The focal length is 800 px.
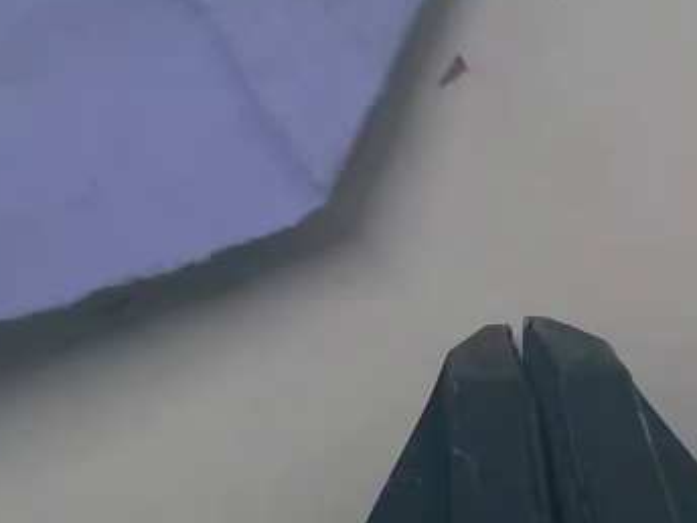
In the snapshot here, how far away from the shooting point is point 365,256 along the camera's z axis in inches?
4.46

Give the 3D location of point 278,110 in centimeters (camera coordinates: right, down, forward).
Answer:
(-1.0, -2.3, 12.3)

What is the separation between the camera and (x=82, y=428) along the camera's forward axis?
0.359 feet

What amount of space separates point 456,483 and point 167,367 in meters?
0.06

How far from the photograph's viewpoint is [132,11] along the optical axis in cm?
14.6

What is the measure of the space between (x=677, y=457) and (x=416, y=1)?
9.1 cm

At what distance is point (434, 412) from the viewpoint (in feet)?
0.25

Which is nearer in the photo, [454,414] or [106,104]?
[454,414]

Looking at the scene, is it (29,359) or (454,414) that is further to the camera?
(29,359)

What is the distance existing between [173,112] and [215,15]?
0.072 ft

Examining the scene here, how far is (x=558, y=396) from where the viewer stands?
71 millimetres

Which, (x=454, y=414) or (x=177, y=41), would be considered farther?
(x=177, y=41)

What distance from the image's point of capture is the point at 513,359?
0.264 feet

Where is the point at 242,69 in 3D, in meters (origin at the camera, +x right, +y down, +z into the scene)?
(-0.017, -0.031, 0.130)

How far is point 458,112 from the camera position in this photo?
0.12 metres

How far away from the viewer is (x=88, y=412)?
0.11 meters

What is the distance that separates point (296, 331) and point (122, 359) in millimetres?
24

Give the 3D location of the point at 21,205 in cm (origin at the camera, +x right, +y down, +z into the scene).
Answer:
(-4.7, -0.8, 12.3)

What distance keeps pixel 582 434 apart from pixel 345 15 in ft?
0.29

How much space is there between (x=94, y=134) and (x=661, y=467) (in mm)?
99

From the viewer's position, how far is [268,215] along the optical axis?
11.4 cm
